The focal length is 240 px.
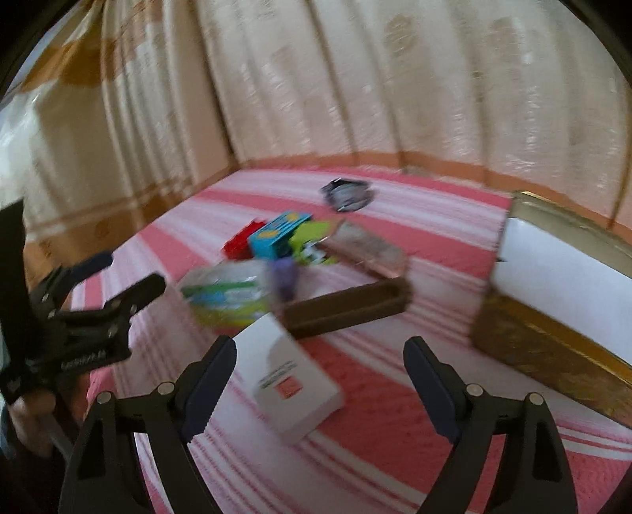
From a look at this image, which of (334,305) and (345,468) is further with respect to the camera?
(334,305)

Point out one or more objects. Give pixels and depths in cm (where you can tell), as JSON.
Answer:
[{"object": "brown tray", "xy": [347, 308], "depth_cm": 17.5}, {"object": "clear packet", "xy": [225, 293]}, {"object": "blue block", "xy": [276, 235], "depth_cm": 23.8}, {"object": "white box", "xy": [292, 376], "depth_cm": 12.7}, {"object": "green block", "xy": [312, 239]}, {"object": "purple block", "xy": [286, 277], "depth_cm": 21.5}]

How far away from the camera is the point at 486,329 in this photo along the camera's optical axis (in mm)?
124

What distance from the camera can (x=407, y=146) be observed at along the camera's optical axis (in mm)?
384

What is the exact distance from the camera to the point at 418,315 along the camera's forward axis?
0.174m

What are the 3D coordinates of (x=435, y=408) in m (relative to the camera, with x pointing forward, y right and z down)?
(0.071, 0.042, 0.049)

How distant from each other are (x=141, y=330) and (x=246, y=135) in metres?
0.549

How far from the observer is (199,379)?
73mm

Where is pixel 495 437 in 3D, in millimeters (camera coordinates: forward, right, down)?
(90, 106, 99)

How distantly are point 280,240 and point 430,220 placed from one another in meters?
0.181

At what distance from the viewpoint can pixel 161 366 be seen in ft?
0.565

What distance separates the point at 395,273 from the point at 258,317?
4.46 inches

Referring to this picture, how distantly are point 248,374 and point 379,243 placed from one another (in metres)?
0.146

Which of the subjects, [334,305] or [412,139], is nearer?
[334,305]

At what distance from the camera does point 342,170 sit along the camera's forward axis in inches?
18.19

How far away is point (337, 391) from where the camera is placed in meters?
0.118

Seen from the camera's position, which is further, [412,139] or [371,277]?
[412,139]

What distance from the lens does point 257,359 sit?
0.139 meters
